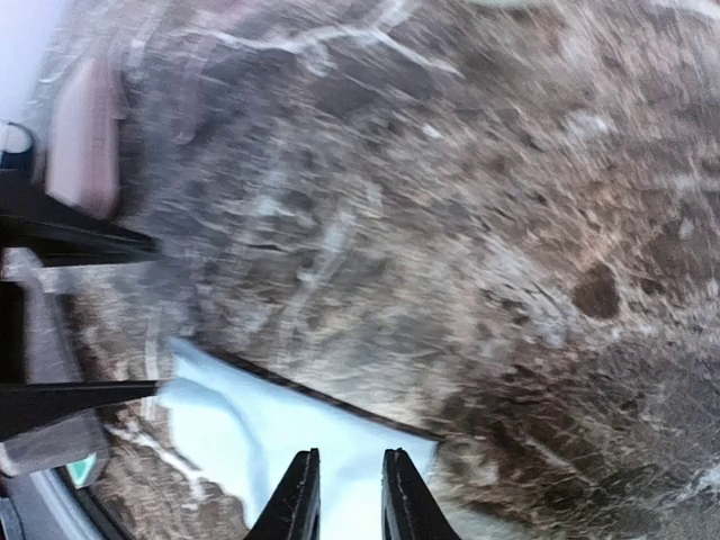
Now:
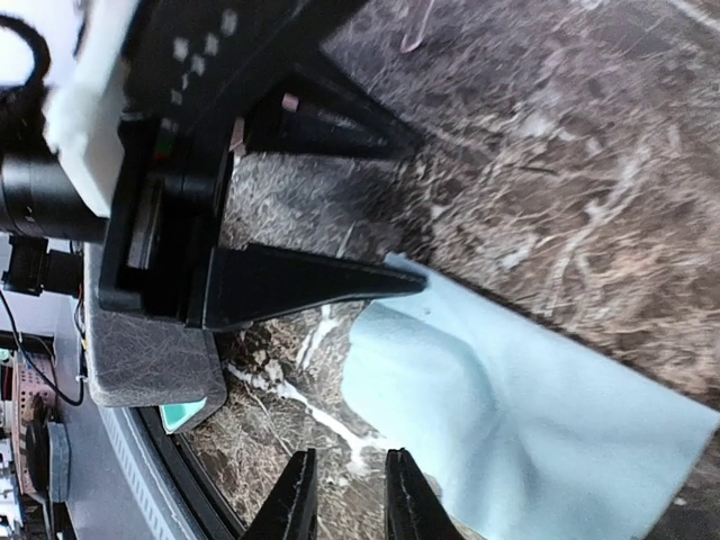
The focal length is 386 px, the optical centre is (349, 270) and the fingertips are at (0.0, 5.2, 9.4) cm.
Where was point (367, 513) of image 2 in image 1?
[214, 529]
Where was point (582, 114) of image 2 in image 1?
[300, 188]
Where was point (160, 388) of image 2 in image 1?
[52, 453]
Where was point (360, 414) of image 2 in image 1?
[188, 454]
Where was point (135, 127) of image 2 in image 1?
out of view
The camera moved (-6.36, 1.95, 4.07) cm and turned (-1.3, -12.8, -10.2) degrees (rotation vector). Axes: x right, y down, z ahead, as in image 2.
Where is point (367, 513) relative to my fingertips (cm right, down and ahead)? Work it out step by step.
Match in image 1: (214, 529)
Lens distortion: too large to triangulate
Depth ≈ 14.1 cm
Right of the camera ≈ 0.7 cm
Down from the camera ≈ 10.2 cm
From the fingertips = (right, down, depth) - fingertips = (0.7, 10.2, 14.1) - (0.0, 5.2, 9.4) = (0.7, 5.0, 4.7) cm
If I closed now, would that point be between the fingertips? no
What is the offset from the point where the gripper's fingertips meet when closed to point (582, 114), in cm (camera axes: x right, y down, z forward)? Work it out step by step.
Match in image 1: (300, 188)
Lens distortion: too large to triangulate
Depth ≈ 11.5 cm
Right of the camera ≈ 8.5 cm
Down from the camera ≈ -5.7 cm
From the fingertips = (right, down, depth) - fingertips = (8.5, -5.7, 11.5) - (0.0, 5.2, 9.4) = (8.5, -10.9, 2.1) cm
If I closed now, would that point be between the fingertips? no
